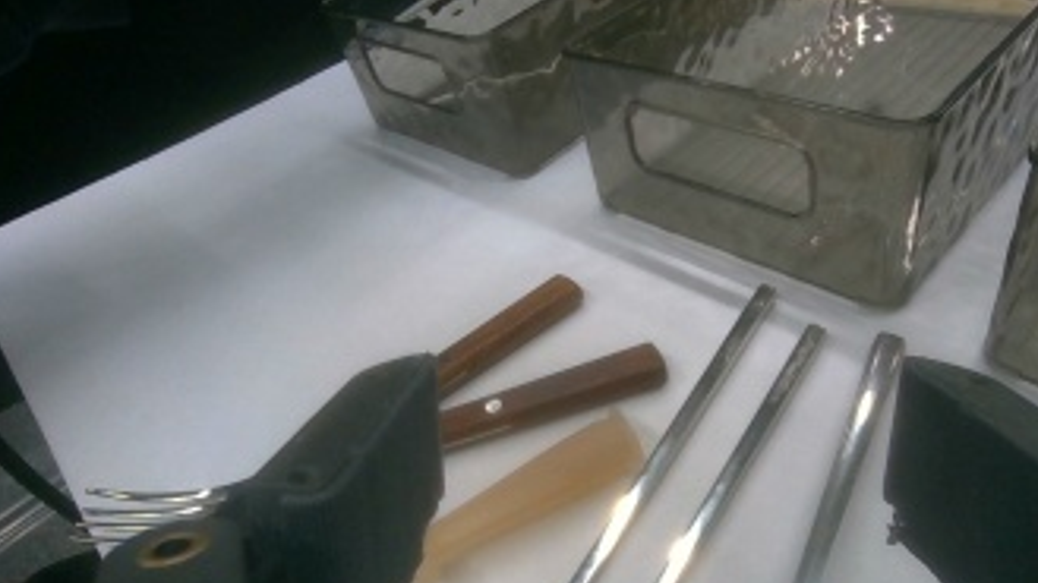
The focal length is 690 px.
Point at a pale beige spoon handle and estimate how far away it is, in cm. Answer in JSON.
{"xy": [594, 455], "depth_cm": 21.6}
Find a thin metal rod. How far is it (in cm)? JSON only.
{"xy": [670, 445], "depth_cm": 22.5}
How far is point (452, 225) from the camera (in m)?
0.346
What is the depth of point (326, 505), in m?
0.062
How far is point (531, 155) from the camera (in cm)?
35.9
